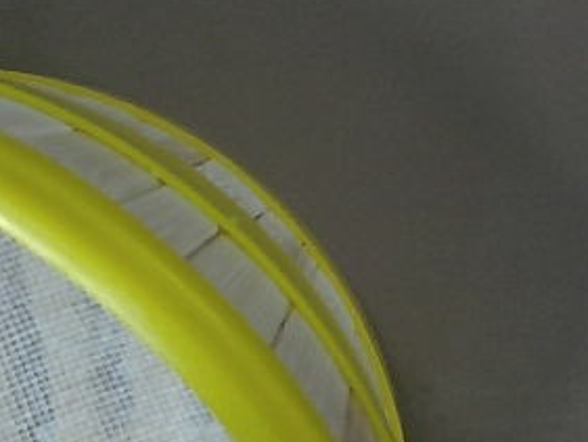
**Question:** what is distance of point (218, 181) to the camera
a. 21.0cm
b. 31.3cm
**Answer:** a. 21.0cm

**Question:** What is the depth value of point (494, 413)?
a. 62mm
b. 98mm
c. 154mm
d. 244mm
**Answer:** d. 244mm

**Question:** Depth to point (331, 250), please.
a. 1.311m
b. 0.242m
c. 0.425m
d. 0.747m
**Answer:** b. 0.242m

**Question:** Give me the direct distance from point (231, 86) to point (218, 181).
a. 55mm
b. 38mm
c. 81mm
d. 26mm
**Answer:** b. 38mm

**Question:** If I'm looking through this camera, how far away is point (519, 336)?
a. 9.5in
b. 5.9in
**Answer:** a. 9.5in

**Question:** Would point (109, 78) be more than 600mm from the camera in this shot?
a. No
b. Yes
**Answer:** a. No

